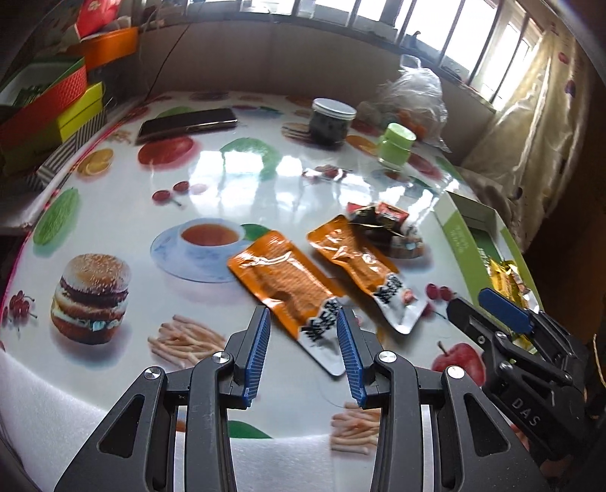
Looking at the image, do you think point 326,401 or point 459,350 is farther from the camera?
point 459,350

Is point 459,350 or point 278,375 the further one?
point 459,350

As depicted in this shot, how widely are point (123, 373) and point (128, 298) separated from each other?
59 millimetres

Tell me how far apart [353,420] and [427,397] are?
9.5 centimetres

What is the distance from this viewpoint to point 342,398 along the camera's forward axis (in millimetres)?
139

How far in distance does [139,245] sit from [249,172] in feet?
0.487

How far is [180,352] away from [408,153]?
1.283 feet

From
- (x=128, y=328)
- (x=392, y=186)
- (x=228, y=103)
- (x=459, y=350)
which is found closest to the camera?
(x=128, y=328)

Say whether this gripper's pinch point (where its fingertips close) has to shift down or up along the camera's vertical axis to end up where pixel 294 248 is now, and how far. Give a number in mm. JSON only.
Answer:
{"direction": "up", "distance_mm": 40}

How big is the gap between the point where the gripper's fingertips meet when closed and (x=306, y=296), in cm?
4.2

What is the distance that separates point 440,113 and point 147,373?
23.80 inches

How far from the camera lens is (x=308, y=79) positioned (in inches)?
18.23

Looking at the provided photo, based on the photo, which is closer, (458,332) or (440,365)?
(440,365)

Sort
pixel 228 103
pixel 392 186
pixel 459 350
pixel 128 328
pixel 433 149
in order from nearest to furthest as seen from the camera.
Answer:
pixel 128 328
pixel 459 350
pixel 392 186
pixel 228 103
pixel 433 149

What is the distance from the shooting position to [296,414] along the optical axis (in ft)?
0.417

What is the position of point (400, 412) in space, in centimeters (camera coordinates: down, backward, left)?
(4.4, -5.0, -2.8)

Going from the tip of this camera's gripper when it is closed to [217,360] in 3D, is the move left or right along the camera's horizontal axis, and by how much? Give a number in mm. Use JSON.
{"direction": "left", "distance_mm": 30}

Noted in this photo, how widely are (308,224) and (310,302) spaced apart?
0.277 feet

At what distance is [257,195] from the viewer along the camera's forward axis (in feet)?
0.772

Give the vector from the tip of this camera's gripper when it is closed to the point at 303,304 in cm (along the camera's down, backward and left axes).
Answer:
(0.2, -3.8, -0.2)

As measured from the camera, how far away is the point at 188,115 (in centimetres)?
30.8

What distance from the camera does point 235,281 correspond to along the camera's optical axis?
174 millimetres

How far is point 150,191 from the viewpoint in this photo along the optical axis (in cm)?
20.8

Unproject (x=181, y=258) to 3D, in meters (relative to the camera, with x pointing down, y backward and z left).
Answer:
(0.004, -0.175, 0.099)

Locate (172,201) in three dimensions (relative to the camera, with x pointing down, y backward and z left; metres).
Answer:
(-0.054, -0.207, 0.132)

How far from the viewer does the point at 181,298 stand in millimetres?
156

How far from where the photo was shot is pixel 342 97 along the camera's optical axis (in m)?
0.502
